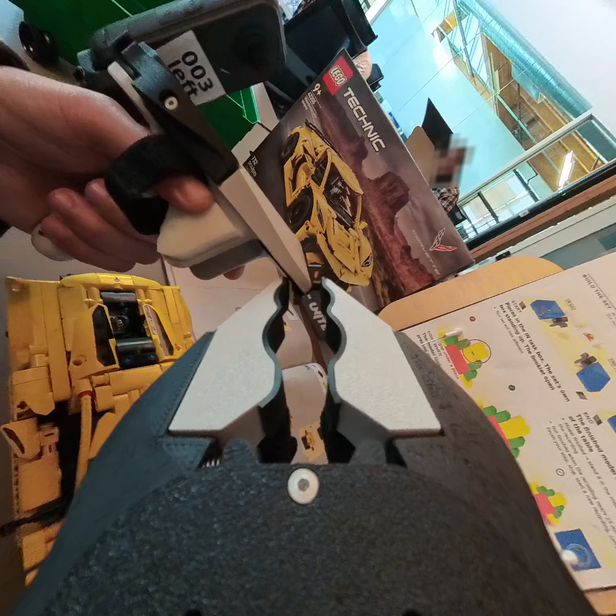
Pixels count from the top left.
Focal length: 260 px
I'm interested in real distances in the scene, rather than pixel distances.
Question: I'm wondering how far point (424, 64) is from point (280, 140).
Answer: Point (280, 140) and point (424, 64) sit about 515.2 centimetres from each other.

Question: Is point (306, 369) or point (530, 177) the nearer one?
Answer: In the depth comparison of point (306, 369) and point (530, 177), the closer one is point (306, 369).

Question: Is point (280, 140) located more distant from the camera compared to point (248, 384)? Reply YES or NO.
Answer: YES

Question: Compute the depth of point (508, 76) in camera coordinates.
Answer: Point (508, 76) appears at a camera distance of 343.3 centimetres.

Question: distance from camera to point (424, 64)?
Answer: The estimated depth of point (424, 64) from the camera is 390.5 centimetres.

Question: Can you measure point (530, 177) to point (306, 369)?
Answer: Point (530, 177) and point (306, 369) are 444.2 centimetres apart.

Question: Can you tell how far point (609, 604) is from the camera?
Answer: Relative to the camera, point (609, 604) sits at a depth of 23.3 centimetres.

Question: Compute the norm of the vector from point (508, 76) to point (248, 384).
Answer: Straight-line distance, point (508, 76) to point (248, 384): 529.3 centimetres.

